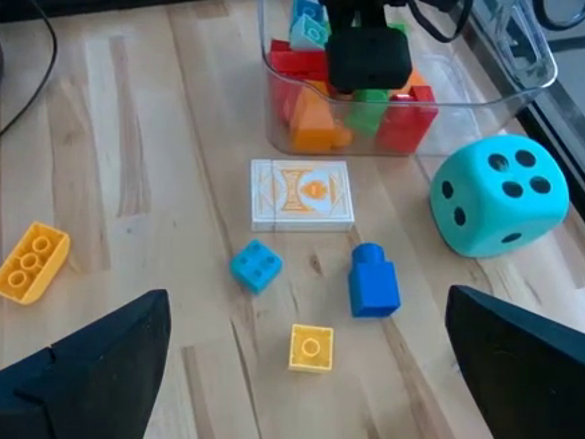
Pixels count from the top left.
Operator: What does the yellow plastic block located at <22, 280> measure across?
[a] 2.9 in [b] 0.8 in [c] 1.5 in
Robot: [c]
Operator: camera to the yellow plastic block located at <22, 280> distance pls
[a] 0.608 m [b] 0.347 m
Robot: [b]
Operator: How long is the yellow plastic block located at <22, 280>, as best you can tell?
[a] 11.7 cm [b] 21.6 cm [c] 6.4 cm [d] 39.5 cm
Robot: [c]
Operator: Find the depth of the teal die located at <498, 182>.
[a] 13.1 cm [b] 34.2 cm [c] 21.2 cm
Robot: [b]
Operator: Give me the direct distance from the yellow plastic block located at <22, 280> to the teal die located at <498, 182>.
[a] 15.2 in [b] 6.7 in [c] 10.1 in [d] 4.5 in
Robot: [a]
